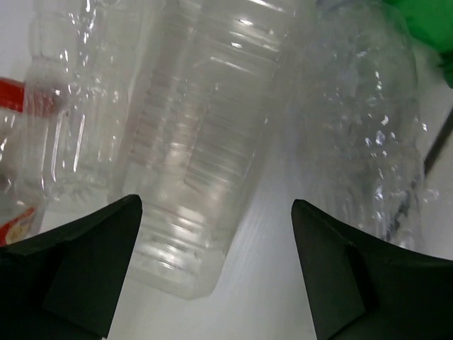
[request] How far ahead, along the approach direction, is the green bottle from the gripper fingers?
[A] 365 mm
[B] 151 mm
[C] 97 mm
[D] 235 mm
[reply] C
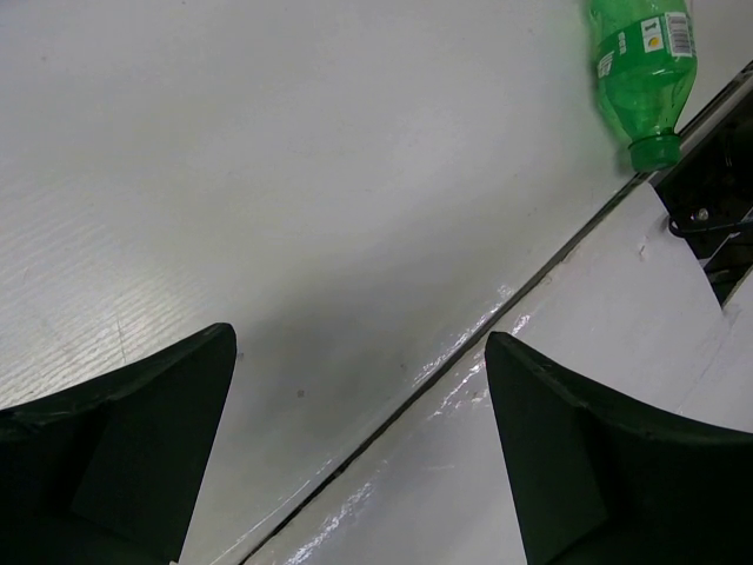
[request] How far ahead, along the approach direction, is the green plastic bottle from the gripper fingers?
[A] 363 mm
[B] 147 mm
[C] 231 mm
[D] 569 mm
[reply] C
